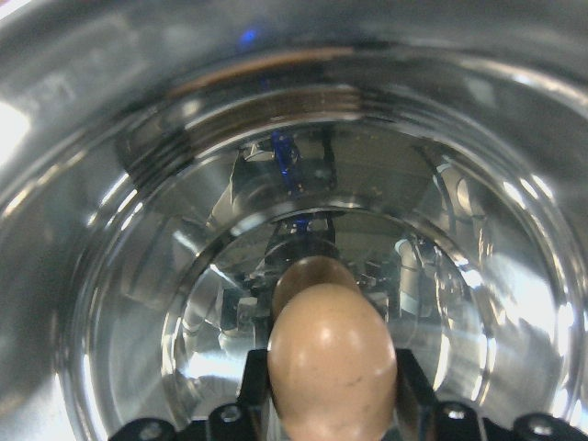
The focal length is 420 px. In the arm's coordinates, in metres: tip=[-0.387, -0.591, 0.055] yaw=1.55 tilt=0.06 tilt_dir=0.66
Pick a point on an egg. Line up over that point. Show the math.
Egg: pixel (330, 353)
Going straight down, the gripper lands at: (329, 374)
Offset right in the image ≈ -0.003 m
Offset up in the image ≈ 0.023 m
Image right, in the arm's axes = (cos(yaw), sin(yaw)) = (cos(1.55), sin(1.55)) = (0.021, 1.000)
Image up, in the arm's axes = (-sin(yaw), cos(yaw)) = (-1.000, 0.021)
Move = offset right * image right + offset up * image up = -0.003 * (0.021, 1.000) + 0.023 * (-1.000, 0.021) = (-0.023, -0.003) m
Goal = tip + move = (-0.387, -0.591) + (-0.023, -0.003) = (-0.410, -0.594) m
Length of the move = sqrt((-0.023)^2 + (-0.003)^2) = 0.023 m
Already lined up (within 0.02 m)? 0.023 >= 0.02, so no
